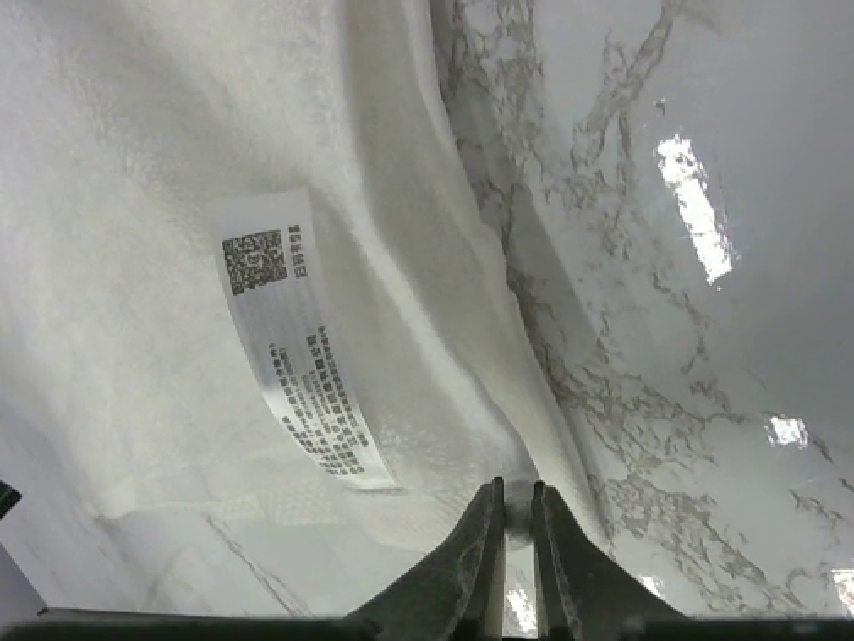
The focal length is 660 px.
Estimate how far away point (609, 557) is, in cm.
10.0
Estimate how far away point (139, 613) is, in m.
0.50
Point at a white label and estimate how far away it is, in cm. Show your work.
Position in the image: (268, 256)
Opposite edges: (250, 360), (336, 334)
Size in the image = sqrt((336 - 250)**2 + (360 - 334)**2) = 90 px
Real size ~ 2.2 cm
Distance from the camera = focal length * real size / size in the image = 660 * 2.2 / 90 = 16.1 cm
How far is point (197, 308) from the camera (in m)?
0.23
